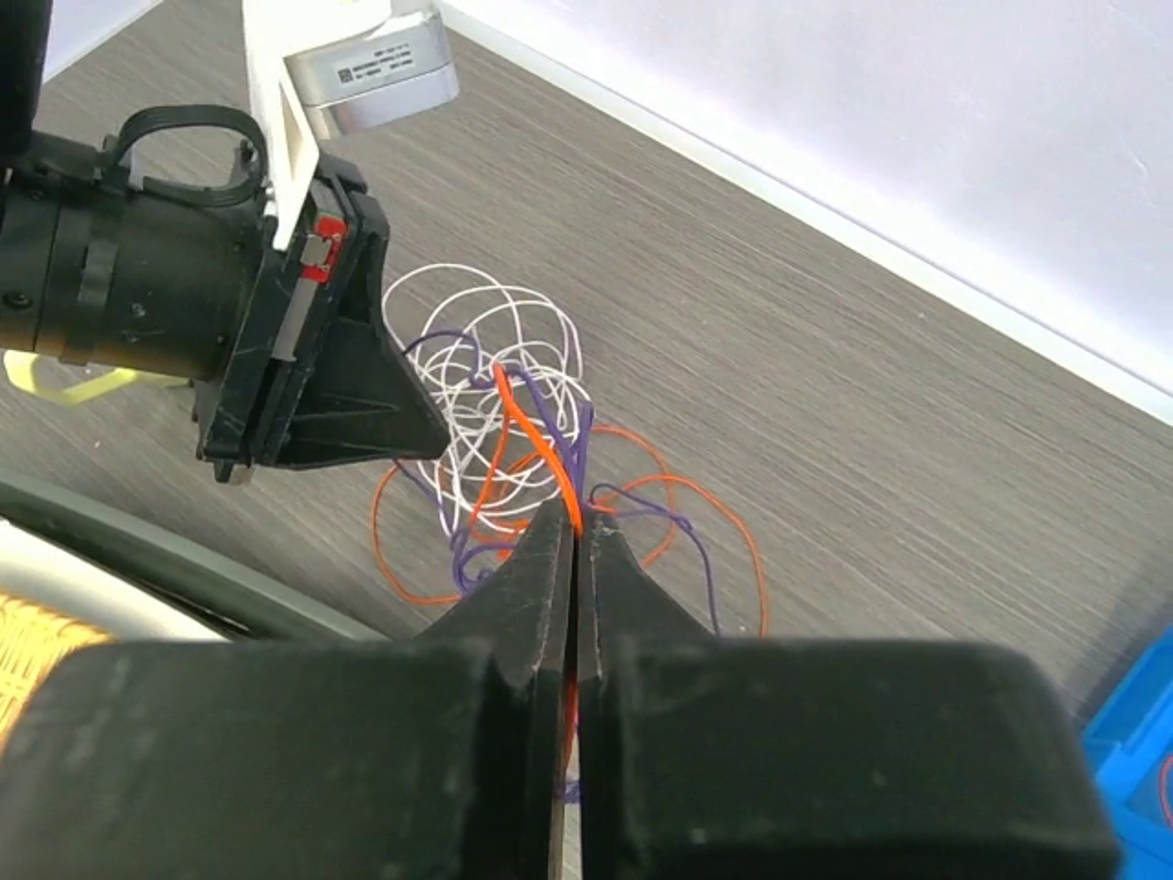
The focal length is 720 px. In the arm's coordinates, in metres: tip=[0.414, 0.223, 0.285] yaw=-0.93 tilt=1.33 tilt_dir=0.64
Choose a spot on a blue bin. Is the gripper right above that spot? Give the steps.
Blue bin: pixel (1129, 732)
Going straight down, the gripper lands at: (583, 686)
Offset right in the image ≈ 0.255 m
Offset up in the image ≈ -0.027 m
Image right, in the arm's axes = (cos(yaw), sin(yaw)) = (cos(-0.93), sin(-0.93)) = (0.598, -0.802)
Image up, in the arm's axes = (-sin(yaw), cos(yaw)) = (0.802, 0.598)
Move = offset right × image right + offset up × image up = 0.255 × (0.598, -0.802) + (-0.027) × (0.802, 0.598) = (0.131, -0.221) m
Target = tip + move = (0.414, 0.223) + (0.131, -0.221) = (0.545, 0.002) m
Distance to move = √(0.131² + (-0.221)²) = 0.257 m
Lined up (within 0.02 m)? 0.257 ≥ 0.02, so no
